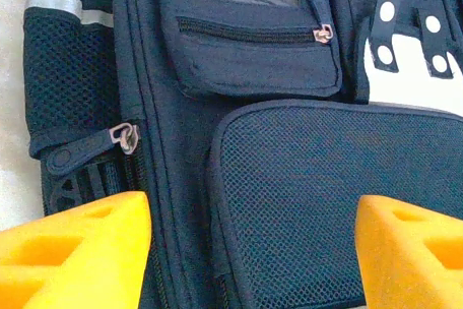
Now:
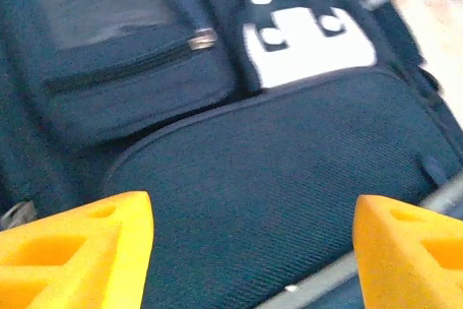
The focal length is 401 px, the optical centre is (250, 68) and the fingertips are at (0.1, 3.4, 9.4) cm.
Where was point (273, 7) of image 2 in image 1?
[393, 29]
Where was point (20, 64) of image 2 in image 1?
out of view
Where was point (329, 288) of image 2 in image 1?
out of view
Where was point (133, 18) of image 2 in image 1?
out of view
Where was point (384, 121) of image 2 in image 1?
out of view
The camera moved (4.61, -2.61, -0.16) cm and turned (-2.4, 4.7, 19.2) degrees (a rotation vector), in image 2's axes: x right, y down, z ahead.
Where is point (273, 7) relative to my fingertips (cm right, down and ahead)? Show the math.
In image 1: (393, 29)
Lens distortion: small
Corrected for the turn = (393, 29) rotated by (2.4, -4.7, -19.2) degrees = (335, -25)
Shift in x = 335 - 273 = 62 px
Pixels from centre = 335 - 250 = 85 px
Depth = (focal length * move right - pixels from centre * move ahead) / shift = (401 * 4.61 - 85 * (-0.16)) / 62 = (1848.61 - (-13.6)) / 62 = 1862.21 / 62 = 30.0 cm
Right of the camera = (x - centre x) * depth / focal length = (273 - 250) * 30.0 / 401 = 1.7 cm
Down from the camera = (y - centre y) * depth / focal length = (7 - 68) * 30.0 / 401 = -4.6 cm
From the fingertips = (right, down, depth) - fingertips = (1.7, -4.6, 30.0) - (0.1, 3.4, 9.4) = (1.6, -8.0, 20.6) cm
Would closing now pinch that exact spot? no
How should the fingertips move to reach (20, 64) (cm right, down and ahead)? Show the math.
In image 1: out of view, so can't triangulate
Depth by eye: about 21.8 cm
Right of the camera = (x - centre x) * depth / focal length = (20 - 250) * 21.8 / 401 = -12.5 cm
Down from the camera = (y - centre y) * depth / focal length = (64 - 68) * 21.8 / 401 = -0.2 cm
From the fingertips = (right, down, depth) - fingertips = (-12.5, -0.2, 21.8) - (0.1, 3.4, 9.4) = (-12.6, -3.6, 12.4) cm
Would closing now pinch that exact spot? no
